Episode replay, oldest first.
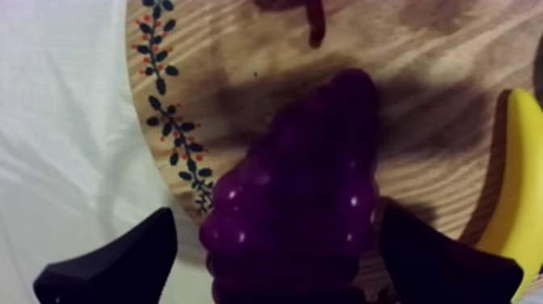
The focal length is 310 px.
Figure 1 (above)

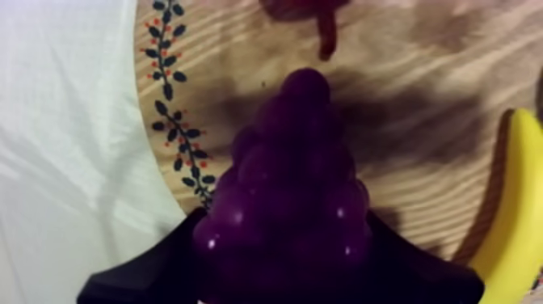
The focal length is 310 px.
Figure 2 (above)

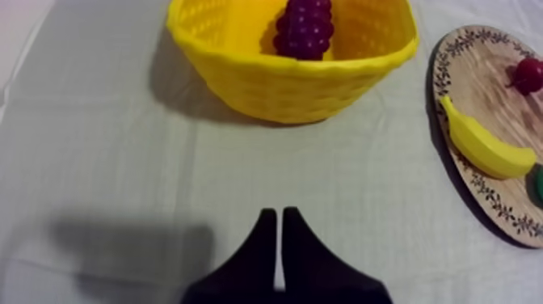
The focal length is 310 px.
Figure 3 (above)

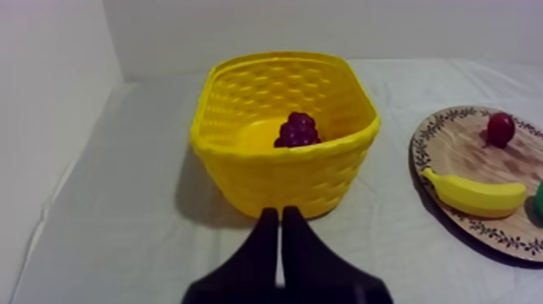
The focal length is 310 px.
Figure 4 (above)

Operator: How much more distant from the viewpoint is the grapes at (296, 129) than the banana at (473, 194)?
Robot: 8.4 centimeters.
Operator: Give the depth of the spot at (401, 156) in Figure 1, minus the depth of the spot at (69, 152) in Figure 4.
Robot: -31.8 centimeters.
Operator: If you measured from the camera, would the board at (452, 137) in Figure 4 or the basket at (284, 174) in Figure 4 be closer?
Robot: The basket.
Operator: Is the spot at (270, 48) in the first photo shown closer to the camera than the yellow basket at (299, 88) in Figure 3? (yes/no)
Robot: Yes.
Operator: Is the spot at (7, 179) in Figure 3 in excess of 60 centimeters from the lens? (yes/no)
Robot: No.
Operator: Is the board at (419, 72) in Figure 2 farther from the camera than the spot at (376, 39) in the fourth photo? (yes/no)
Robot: No.
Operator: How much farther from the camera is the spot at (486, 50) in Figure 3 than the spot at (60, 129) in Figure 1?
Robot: 15.1 centimeters.
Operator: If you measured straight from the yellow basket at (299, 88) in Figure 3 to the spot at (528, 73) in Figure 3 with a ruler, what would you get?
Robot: 35.6 centimeters.
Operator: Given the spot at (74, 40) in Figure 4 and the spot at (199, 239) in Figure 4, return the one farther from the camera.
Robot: The spot at (74, 40) in Figure 4.
